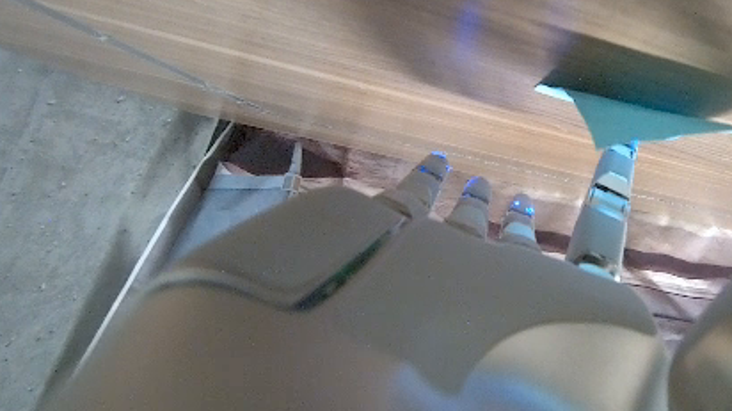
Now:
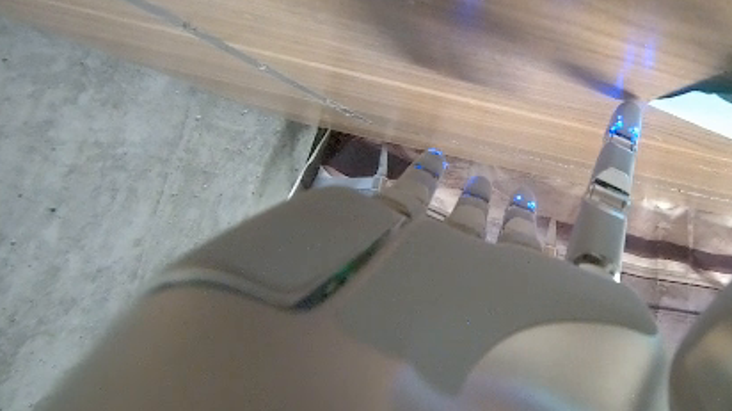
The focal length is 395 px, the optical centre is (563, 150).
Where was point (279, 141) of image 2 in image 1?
[170, 134]
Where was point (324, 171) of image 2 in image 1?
[223, 168]
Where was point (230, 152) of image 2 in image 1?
[99, 144]
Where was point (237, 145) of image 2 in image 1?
[110, 136]
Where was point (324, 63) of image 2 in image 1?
[172, 32]
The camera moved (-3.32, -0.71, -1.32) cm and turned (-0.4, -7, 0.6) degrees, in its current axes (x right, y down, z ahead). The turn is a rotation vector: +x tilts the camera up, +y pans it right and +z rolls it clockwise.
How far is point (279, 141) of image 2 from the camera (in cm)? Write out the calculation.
Match in image 1: (170, 134)
Lens distortion: small
Without the rotation = (170, 134) rotated by (0.4, 7, -0.6) degrees = (256, 136)
Shift in x = 256 - 279 = -23 px
Pixels from centre = 256 - 563 = -307 px
Depth = (focal length * move right - pixels from centre * move ahead) / shift = (395 * (-3.32) - (-307) * (-1.32)) / (-23) = (-1311.4 - 405.24) / (-23) = -1716.64 / (-23) = 74.6 cm
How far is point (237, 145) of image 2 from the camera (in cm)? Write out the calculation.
Match in image 1: (110, 136)
Lens distortion: small
Without the rotation = (110, 136) rotated by (0.4, 7, -0.6) degrees = (208, 139)
Shift in x = 208 - 237 = -29 px
Pixels from centre = 208 - 563 = -355 px
Depth = (focal length * move right - pixels from centre * move ahead) / shift = (395 * (-3.32) - (-355) * (-1.32)) / (-29) = (-1311.4 - 468.6) / (-29) = -1780 / (-29) = 61.4 cm
